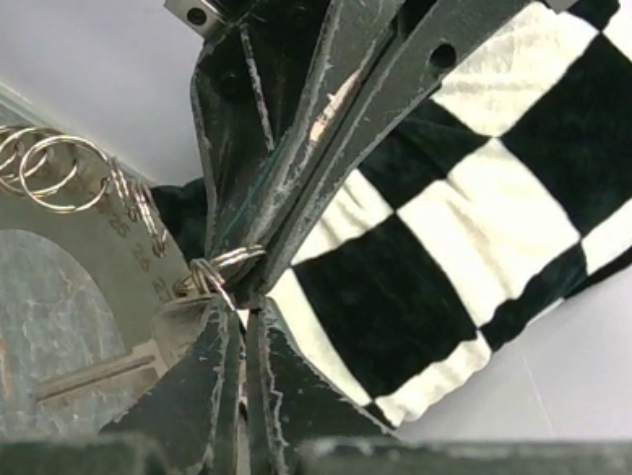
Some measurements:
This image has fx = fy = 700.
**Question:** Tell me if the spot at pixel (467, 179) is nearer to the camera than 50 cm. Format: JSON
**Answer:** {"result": false}

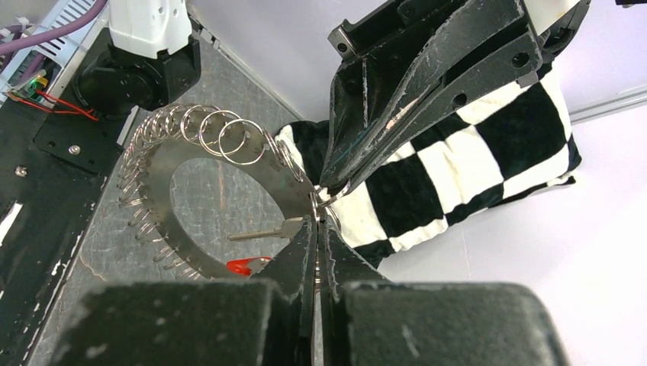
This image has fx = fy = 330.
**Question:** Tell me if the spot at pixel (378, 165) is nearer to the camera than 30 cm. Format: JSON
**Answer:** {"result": true}

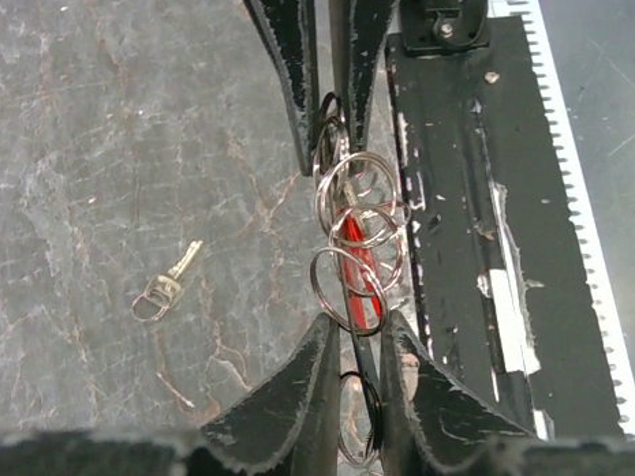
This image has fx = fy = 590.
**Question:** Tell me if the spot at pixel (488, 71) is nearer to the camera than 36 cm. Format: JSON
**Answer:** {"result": false}

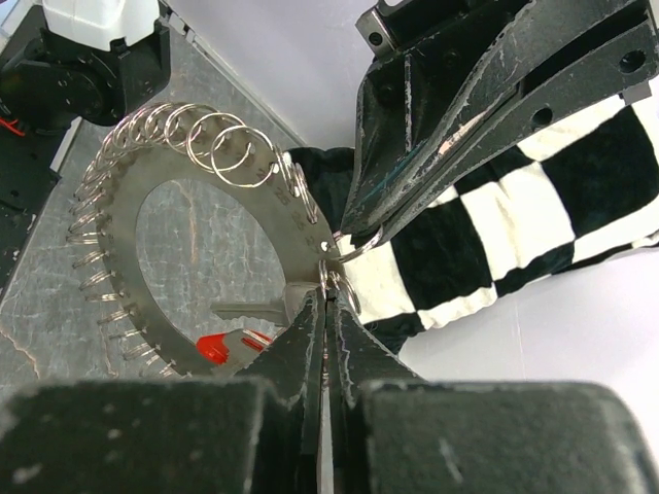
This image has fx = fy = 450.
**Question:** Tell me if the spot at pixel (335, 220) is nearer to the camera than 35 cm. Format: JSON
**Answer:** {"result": false}

